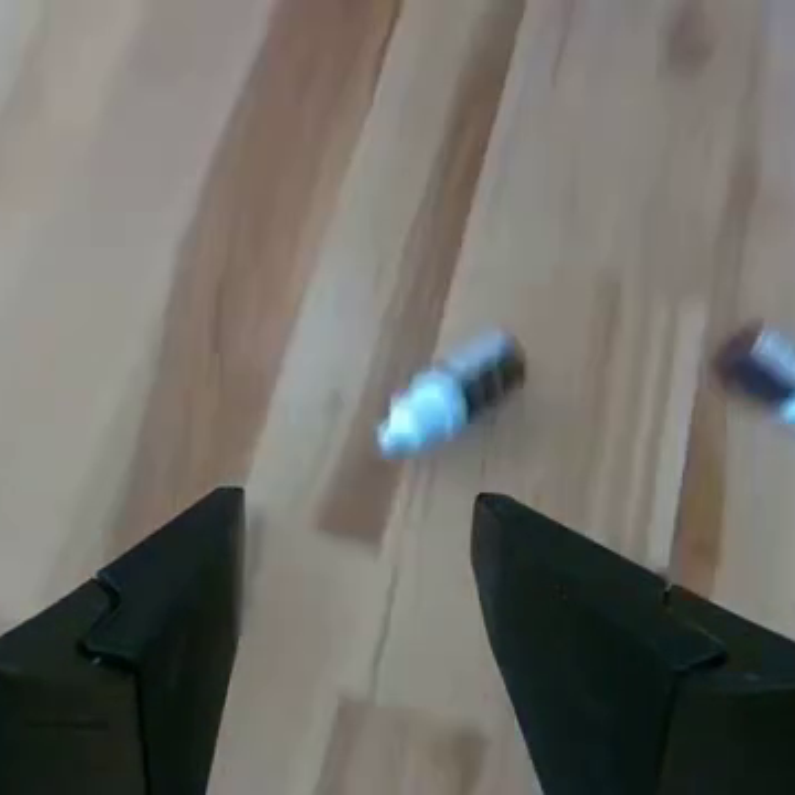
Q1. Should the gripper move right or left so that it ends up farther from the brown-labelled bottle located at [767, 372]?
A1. left

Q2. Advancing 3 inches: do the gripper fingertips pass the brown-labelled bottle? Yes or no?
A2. no

